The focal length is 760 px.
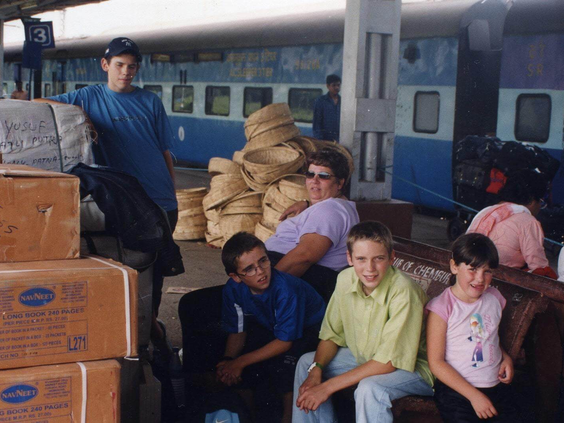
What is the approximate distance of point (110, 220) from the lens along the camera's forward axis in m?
3.22

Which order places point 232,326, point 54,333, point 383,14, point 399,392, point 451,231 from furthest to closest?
point 451,231 > point 383,14 > point 232,326 > point 399,392 > point 54,333

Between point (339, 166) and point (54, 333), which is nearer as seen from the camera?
point (54, 333)

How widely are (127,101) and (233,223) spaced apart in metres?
3.82

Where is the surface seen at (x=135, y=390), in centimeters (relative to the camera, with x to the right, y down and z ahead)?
(-63, 77, 328)

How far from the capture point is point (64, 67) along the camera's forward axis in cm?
2096

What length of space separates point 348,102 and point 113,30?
18451 millimetres

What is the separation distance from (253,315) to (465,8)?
6.94 m

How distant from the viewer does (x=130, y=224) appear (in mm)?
3243

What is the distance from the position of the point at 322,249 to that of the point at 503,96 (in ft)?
19.7

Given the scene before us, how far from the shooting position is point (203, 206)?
27.4 feet

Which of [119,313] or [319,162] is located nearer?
[119,313]

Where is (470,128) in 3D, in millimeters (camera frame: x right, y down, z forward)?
(2365, -1037, 9603)

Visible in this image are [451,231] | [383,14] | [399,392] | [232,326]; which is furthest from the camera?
[451,231]

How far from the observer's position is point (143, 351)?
3.49 meters

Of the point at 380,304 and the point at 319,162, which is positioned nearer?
the point at 380,304

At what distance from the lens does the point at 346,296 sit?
326 centimetres

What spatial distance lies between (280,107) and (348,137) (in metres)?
1.52

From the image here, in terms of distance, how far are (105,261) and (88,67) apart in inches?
691

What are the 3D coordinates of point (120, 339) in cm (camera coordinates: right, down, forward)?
(-54, 43, 254)

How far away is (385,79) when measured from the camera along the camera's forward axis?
646 cm

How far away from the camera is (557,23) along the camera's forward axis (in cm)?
841

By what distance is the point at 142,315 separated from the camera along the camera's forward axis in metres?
3.40
